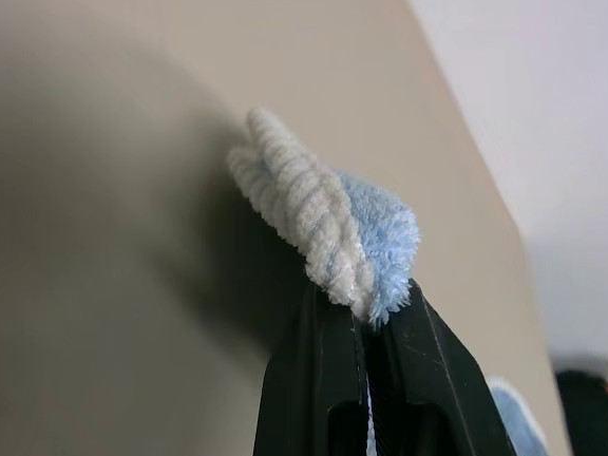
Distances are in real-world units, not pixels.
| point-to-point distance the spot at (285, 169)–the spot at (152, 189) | 4 centimeters |
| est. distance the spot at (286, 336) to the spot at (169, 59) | 11 centimeters |
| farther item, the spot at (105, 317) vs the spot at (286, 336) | The spot at (105, 317) |
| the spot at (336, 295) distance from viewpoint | 7 centimeters |
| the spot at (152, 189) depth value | 11 centimeters |
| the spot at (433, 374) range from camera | 6 centimeters |
